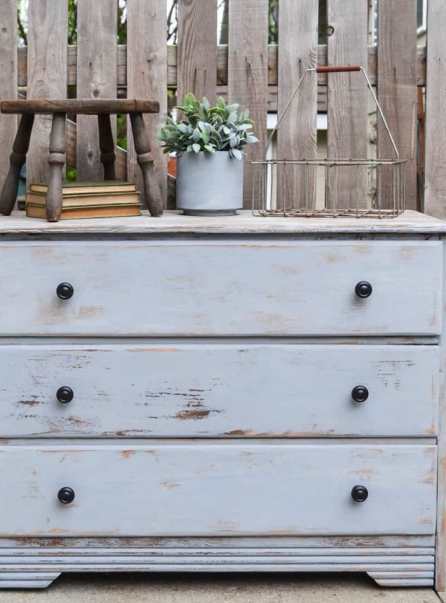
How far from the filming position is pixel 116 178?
3.29 meters

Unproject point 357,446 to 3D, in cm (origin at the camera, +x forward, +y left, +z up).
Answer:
(273, -41, -44)

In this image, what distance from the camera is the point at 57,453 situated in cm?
271

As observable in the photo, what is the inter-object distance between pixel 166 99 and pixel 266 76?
0.39 meters

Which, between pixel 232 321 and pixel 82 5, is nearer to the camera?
pixel 232 321

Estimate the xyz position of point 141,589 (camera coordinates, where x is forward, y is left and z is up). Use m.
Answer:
(2.83, 0.25, -0.90)

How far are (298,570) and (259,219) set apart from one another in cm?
110

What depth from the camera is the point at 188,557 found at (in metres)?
2.78

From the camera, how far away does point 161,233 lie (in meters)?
2.64

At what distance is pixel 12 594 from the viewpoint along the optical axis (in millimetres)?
2793

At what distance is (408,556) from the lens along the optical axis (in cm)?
280

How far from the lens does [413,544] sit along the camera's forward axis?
280 cm

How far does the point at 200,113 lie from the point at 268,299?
0.68 m

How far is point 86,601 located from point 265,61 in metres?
1.94

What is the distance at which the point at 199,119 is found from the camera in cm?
289

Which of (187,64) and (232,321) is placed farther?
(187,64)

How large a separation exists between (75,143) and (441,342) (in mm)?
1531

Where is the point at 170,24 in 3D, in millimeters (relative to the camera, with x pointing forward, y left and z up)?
(10091, 593, 3165)

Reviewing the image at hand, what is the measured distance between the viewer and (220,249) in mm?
2647

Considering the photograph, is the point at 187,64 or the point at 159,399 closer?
the point at 159,399

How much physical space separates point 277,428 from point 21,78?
1.61 meters
